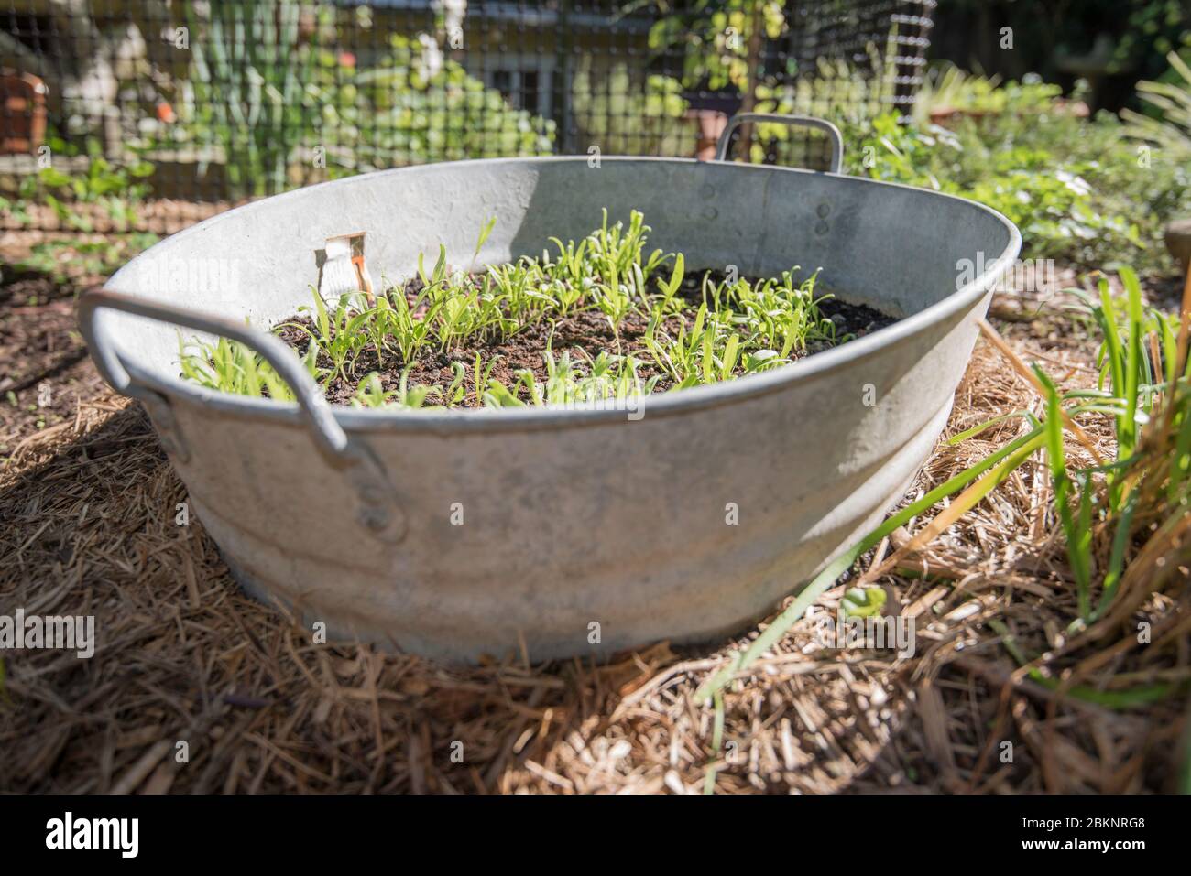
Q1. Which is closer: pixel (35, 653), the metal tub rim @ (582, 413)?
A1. metal tub rim @ (582, 413)

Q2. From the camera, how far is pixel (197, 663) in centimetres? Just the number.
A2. 81.3

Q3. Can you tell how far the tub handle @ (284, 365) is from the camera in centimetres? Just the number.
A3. 66.2

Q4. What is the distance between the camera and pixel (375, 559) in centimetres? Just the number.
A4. 74.0

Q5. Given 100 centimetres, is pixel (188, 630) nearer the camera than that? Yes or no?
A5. Yes

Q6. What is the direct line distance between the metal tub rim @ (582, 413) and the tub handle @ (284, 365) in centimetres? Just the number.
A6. 17.8

